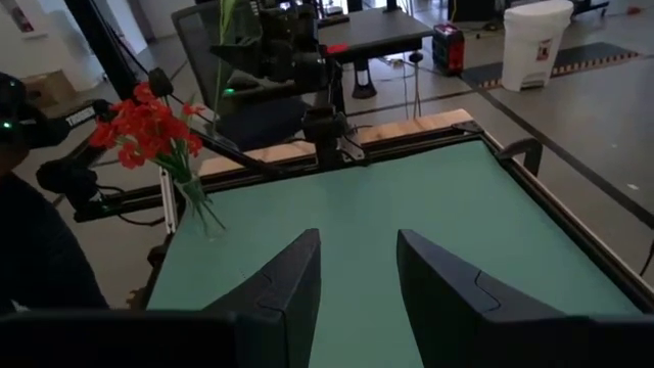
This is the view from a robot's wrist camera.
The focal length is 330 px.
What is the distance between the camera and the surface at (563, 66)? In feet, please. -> 9.8 feet
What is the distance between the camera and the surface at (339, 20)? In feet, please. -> 4.8 feet
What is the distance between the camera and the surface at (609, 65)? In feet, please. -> 9.4 feet
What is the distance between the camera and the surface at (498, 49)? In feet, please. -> 11.8 feet
